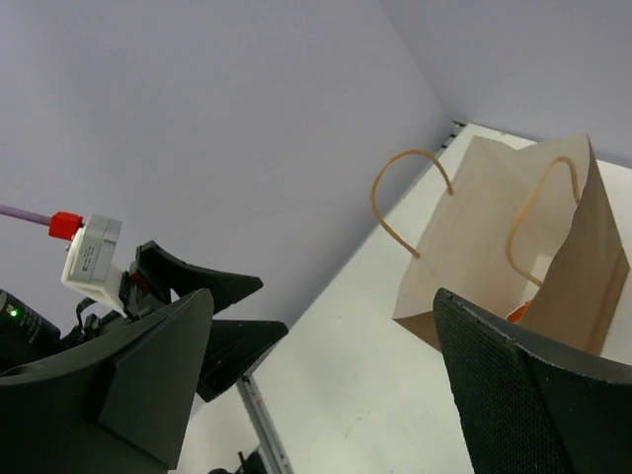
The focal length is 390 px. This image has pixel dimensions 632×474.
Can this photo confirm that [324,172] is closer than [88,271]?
No

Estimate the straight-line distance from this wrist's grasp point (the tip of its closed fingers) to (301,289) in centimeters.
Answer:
72.2

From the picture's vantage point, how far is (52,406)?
6.2 cm

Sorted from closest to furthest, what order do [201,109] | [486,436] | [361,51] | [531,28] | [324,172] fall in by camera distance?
1. [486,436]
2. [531,28]
3. [201,109]
4. [361,51]
5. [324,172]

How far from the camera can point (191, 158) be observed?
2.086ft

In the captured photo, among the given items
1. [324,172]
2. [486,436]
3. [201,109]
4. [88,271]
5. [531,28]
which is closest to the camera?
[486,436]

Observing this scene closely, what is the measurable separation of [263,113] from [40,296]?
0.475m

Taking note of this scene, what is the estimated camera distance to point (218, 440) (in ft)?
2.602

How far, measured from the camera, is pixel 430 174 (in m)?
0.797

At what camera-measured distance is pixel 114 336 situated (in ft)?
0.317

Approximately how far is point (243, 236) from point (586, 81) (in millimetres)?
581

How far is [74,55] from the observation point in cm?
50.9

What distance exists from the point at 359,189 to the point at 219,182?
29.3cm

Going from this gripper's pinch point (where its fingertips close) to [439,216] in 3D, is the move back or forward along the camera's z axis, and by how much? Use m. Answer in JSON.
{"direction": "forward", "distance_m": 0.229}

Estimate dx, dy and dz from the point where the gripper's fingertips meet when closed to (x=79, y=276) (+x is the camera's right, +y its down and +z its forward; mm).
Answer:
(-164, 4, 111)

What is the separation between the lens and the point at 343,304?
772 mm

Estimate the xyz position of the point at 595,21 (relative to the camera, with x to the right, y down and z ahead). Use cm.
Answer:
(28.9, -23.6, 40.8)

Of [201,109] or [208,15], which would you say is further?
[201,109]

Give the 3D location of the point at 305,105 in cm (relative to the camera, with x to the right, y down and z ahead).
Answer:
(-3.2, -24.3, 68.3)

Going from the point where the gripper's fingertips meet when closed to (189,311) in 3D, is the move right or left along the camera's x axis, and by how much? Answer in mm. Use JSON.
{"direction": "left", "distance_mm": 41}

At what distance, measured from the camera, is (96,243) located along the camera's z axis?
0.885ft

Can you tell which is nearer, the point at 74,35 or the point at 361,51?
the point at 74,35

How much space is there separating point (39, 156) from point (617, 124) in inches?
31.04

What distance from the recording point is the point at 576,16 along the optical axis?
1.375 ft

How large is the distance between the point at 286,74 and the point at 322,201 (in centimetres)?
25.1

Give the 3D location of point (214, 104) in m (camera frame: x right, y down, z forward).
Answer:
(-0.173, -0.221, 0.615)
